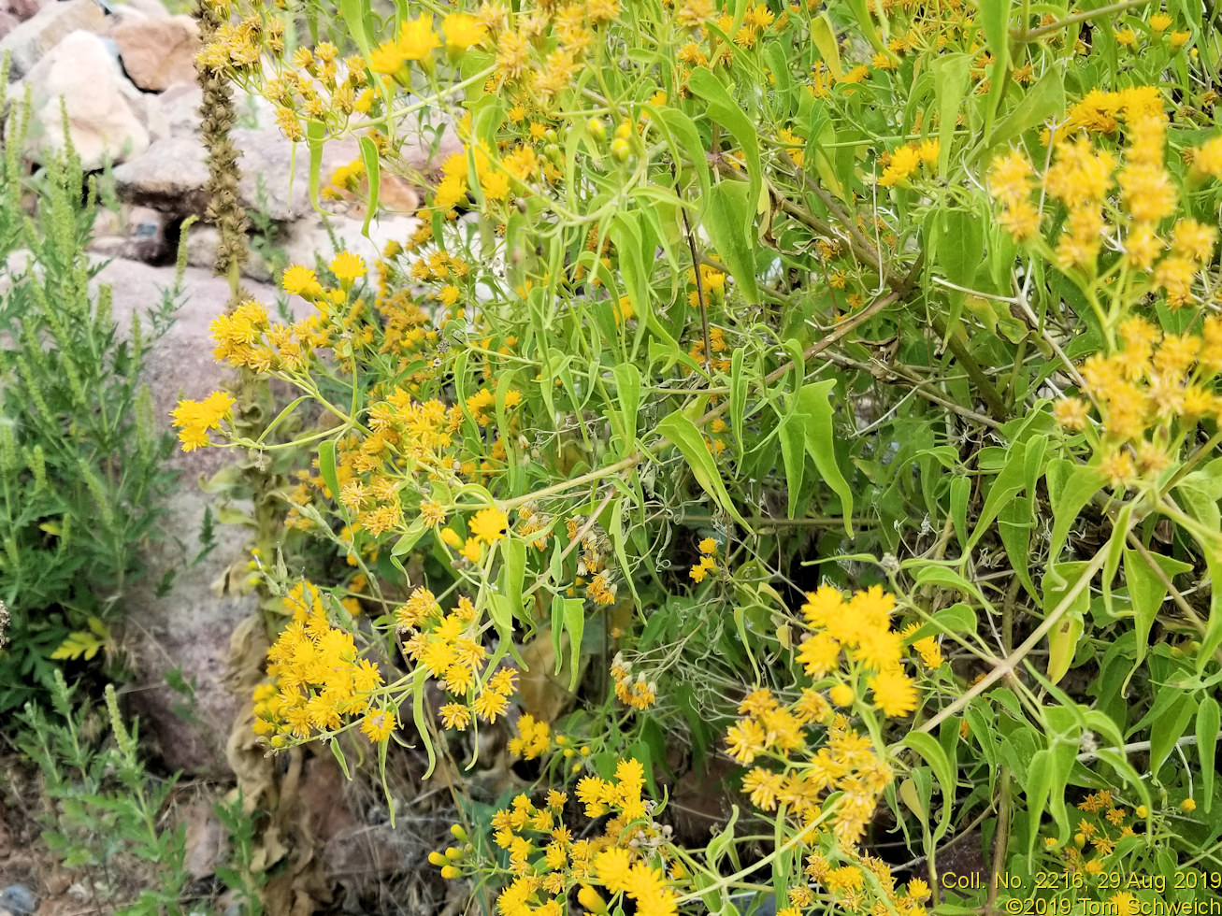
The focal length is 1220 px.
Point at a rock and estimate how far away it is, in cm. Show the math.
Pixel: (190, 597)
Endpoints: (171, 267), (194, 773)
Apparent size = √((194 - 171)² + (773 - 267)²) = 507 px
Real size ≈ 46.6 cm
Depth = focal length · real size / apparent size = 1220 · 46.6 / 507 = 112.1 cm
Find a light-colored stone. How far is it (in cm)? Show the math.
Pixel: (257, 164)
Endpoints: (115, 178), (354, 154)
Apparent size = √((354 - 115)² + (178 - 154)²) = 240 px
Real size ≈ 31.7 cm
Depth = focal length · real size / apparent size = 1220 · 31.7 / 240 = 161.1 cm
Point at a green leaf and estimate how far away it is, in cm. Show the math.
Pixel: (735, 126)
Endpoints: (704, 67), (751, 231)
Apparent size = √((751 - 704)² + (231 - 67)²) = 171 px
Real size ≈ 7.5 cm
Depth = focal length · real size / apparent size = 1220 · 7.5 / 171 = 53.5 cm
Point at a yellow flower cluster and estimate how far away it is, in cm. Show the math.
Pixel: (317, 678)
Endpoints: (291, 589), (333, 731)
Apparent size = √((333 - 291)² + (731 - 589)²) = 148 px
Real size ≈ 7.8 cm
Depth = focal length · real size / apparent size = 1220 · 7.8 / 148 = 64.3 cm
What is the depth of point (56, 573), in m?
1.008
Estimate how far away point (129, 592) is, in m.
1.120
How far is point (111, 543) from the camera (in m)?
1.040
